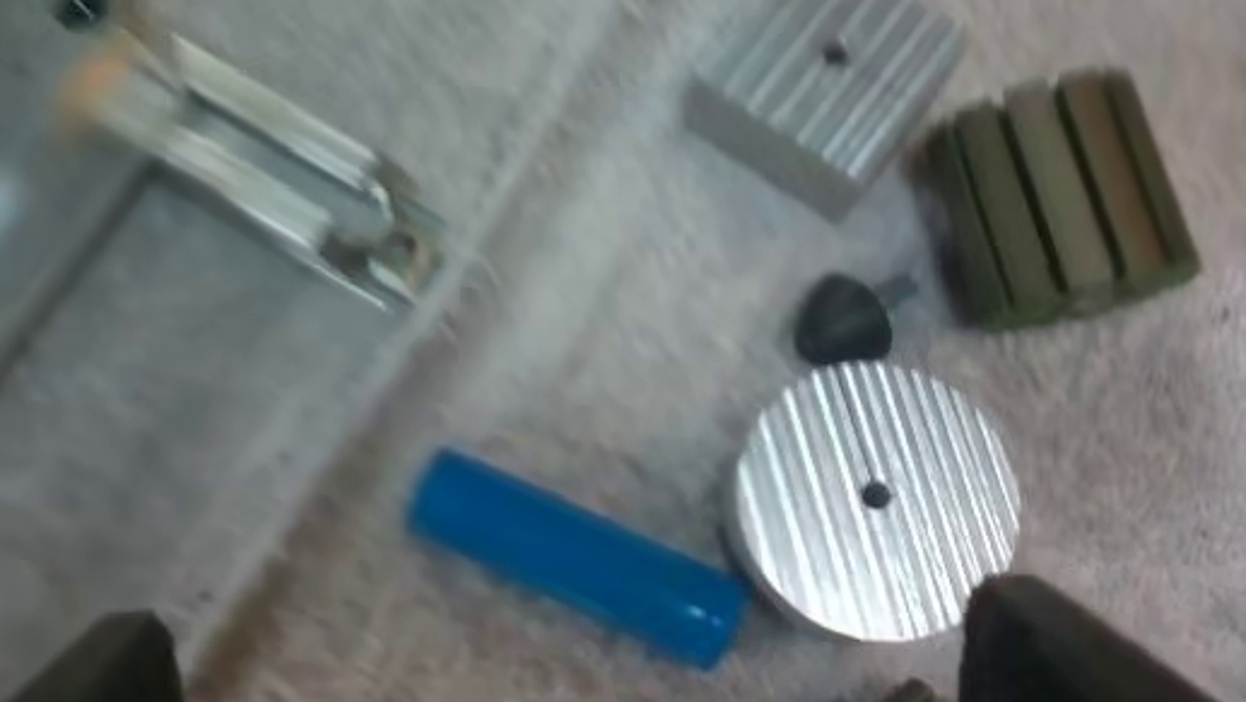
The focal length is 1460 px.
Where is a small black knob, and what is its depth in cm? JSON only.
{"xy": [847, 319], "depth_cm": 28.0}
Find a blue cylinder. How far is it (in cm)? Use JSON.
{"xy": [577, 558], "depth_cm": 26.4}
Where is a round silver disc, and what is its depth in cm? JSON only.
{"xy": [876, 498], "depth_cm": 25.3}
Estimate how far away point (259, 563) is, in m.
0.278
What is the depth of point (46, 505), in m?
0.283
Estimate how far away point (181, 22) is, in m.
0.314
